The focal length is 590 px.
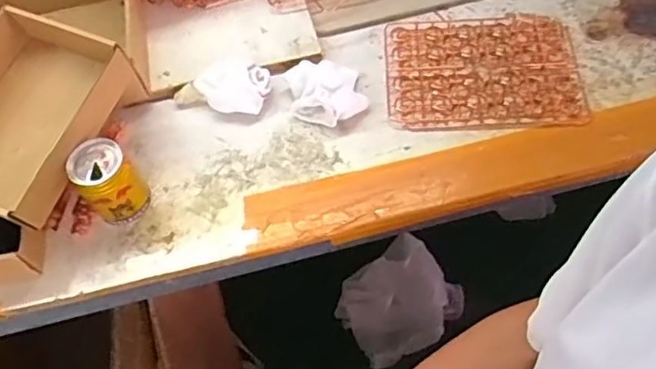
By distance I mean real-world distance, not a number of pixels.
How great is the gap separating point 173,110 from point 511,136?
1.366ft

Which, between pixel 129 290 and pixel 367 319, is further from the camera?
pixel 367 319

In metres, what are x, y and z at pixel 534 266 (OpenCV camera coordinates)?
(0.421, 0.168, 1.208)

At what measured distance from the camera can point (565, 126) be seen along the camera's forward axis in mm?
697

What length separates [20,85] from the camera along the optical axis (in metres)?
0.671

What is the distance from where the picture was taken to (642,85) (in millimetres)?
712

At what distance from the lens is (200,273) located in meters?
0.673

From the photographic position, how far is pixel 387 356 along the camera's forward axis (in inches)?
45.92

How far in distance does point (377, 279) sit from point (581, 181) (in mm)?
597

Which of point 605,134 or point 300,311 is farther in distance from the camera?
point 300,311

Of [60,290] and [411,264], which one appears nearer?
[60,290]

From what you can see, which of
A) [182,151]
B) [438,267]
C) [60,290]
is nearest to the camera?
[60,290]

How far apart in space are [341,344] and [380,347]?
3.09 inches

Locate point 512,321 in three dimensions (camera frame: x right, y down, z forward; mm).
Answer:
(164, 121, 527)

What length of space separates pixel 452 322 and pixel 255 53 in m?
0.742

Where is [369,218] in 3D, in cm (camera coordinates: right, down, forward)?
(4.6, 3.8, 66.0)

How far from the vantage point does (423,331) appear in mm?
1158

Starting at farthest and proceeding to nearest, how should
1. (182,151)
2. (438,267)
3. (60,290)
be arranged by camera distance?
(438,267)
(182,151)
(60,290)

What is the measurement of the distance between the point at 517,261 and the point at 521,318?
28.33 inches

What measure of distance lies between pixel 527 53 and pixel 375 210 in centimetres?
28.9

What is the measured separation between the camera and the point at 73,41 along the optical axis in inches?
26.37

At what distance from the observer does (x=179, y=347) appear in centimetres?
113.3

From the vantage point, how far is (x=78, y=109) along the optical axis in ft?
2.233
